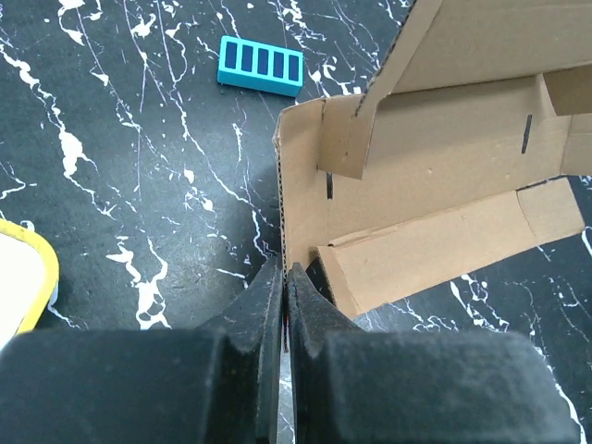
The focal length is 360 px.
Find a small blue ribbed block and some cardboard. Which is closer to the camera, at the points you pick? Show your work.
Small blue ribbed block: at (253, 65), depth ~ 24.4 cm
Cardboard: at (463, 120), depth ~ 22.0 cm
Comparison: 22.0 < 24.4
Closer: cardboard
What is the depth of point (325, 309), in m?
0.093
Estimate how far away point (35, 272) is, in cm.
16.5
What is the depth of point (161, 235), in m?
0.213
